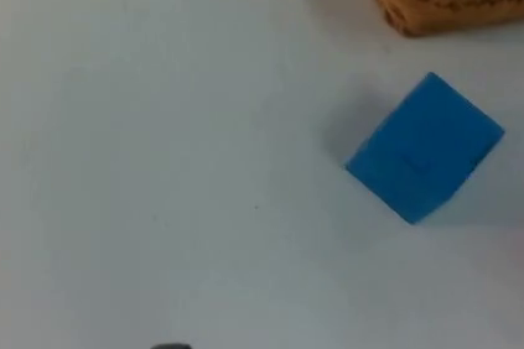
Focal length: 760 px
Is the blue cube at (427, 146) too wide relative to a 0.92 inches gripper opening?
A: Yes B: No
A
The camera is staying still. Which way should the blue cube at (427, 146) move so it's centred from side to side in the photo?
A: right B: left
B
